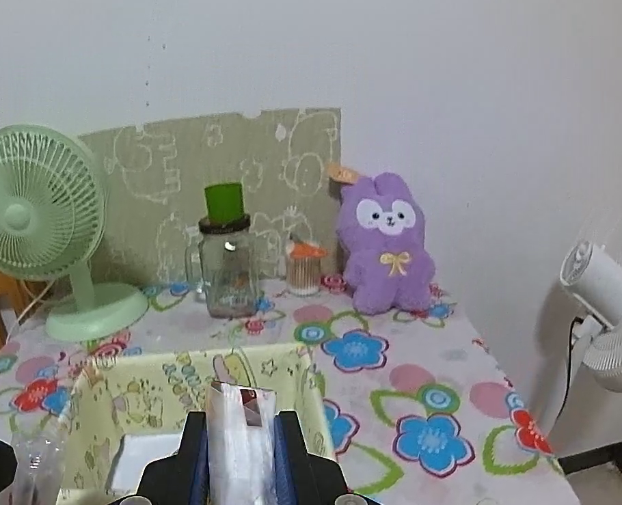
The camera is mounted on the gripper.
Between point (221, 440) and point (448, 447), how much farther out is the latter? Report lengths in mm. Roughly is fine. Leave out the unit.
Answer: 246
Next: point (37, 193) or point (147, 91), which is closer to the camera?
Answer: point (37, 193)
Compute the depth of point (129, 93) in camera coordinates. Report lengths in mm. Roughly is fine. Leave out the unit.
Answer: 594
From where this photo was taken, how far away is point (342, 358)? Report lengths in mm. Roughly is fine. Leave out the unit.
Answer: 491
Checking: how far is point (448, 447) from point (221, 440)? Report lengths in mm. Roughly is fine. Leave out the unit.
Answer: 318
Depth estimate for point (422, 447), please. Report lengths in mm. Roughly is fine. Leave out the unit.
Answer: 351
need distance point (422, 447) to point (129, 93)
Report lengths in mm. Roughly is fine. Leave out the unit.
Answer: 631
